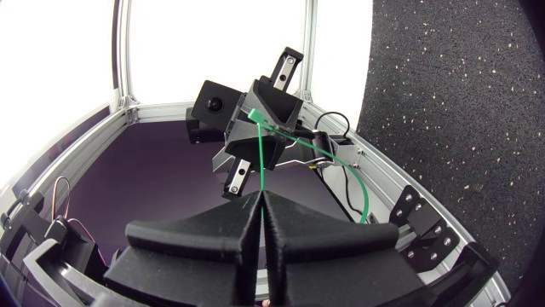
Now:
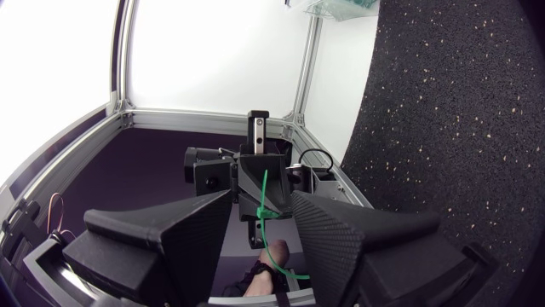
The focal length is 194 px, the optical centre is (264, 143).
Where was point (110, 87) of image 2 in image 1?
[111, 85]
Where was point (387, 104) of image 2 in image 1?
[394, 61]
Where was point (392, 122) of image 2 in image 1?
[402, 77]
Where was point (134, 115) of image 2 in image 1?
[138, 110]
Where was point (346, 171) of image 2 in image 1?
[362, 135]
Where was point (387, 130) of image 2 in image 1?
[398, 85]
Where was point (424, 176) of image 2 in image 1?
[442, 121]
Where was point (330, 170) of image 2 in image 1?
[347, 135]
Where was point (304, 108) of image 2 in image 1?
[310, 84]
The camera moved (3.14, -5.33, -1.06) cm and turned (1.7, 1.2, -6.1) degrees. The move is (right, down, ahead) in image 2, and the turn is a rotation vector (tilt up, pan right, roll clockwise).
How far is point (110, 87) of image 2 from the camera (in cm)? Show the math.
In image 1: (111, 85)
Lens distortion: too large to triangulate
Estimated depth ~ 55.0 cm
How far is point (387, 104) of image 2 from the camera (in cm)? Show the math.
In image 1: (394, 61)
Lens distortion: too large to triangulate
Estimated depth ~ 33.3 cm
